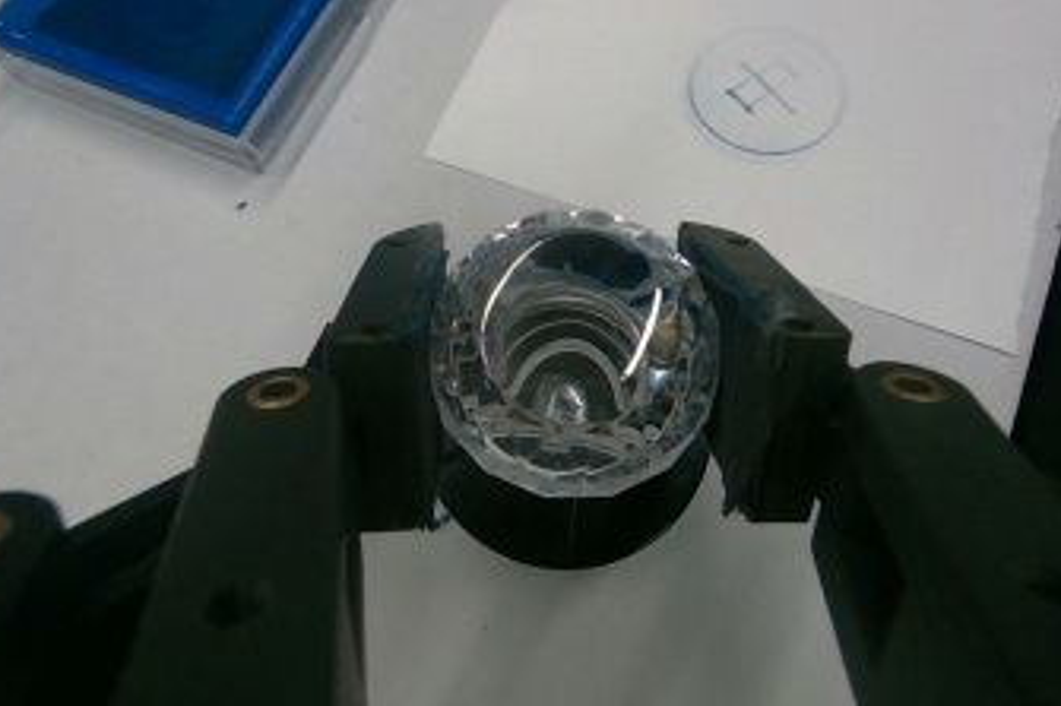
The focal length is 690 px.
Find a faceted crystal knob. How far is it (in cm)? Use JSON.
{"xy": [574, 321], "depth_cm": 9.7}
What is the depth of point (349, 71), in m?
0.190
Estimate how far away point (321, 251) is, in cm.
17.2
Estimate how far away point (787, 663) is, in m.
0.135
